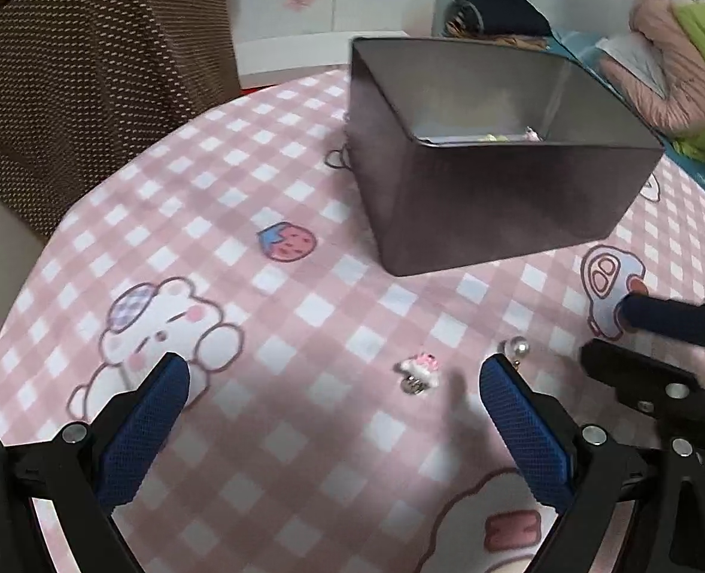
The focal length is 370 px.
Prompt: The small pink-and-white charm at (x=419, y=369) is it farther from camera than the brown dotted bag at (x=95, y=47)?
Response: no

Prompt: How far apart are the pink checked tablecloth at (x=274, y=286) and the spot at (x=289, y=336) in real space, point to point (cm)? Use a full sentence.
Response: distance from the pink checked tablecloth at (x=274, y=286) to the spot at (x=289, y=336) is roughly 2.4 centimetres

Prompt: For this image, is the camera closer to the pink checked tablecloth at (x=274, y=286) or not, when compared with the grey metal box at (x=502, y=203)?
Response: no

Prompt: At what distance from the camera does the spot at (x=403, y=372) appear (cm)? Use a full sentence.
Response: The spot at (x=403, y=372) is at a depth of 13.5 centimetres.

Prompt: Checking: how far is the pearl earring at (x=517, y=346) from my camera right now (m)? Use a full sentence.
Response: The pearl earring at (x=517, y=346) appears at a camera distance of 0.139 metres.

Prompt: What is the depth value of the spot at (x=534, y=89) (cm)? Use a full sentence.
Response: The range from the camera to the spot at (x=534, y=89) is 18.5 centimetres.

